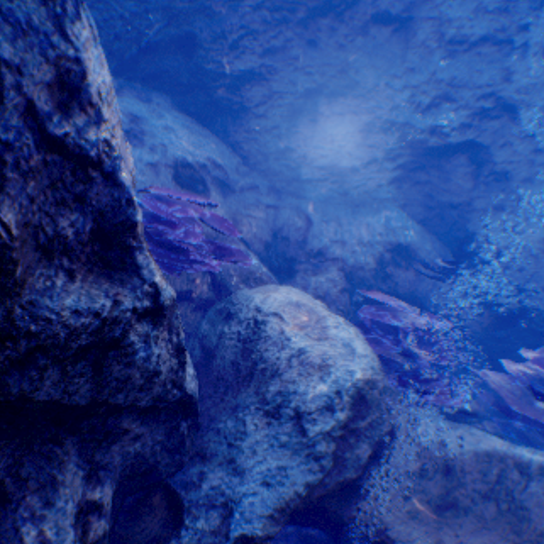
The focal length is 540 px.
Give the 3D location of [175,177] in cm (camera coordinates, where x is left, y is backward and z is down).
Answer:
(121, -667, -112)

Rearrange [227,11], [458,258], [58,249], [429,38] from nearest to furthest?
[58,249], [227,11], [429,38], [458,258]

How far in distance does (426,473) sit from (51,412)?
3.71 meters

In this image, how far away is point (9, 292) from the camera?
2.18 metres

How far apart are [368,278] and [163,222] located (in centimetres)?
312

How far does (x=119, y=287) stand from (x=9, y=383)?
788 millimetres

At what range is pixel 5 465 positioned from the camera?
104 inches

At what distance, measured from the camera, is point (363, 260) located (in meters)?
7.32

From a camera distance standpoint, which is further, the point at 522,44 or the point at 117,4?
the point at 522,44

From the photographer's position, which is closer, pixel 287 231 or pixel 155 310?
pixel 155 310

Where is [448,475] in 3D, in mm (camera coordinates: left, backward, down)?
(-1606, -5078, 1911)

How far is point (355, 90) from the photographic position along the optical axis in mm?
7597

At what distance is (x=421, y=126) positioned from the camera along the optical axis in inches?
297

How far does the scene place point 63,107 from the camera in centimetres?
269

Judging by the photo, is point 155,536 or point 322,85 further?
point 322,85

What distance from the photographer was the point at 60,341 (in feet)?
8.02

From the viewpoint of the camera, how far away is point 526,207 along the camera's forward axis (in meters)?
8.17

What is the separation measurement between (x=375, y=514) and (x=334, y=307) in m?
2.71

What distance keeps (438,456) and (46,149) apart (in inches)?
172

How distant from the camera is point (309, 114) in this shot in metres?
7.72

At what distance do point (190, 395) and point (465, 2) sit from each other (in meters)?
6.36

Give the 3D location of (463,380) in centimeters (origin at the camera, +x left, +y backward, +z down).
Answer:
(-269, -803, 161)

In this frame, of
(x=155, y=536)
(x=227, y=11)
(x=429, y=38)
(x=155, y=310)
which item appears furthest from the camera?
(x=429, y=38)
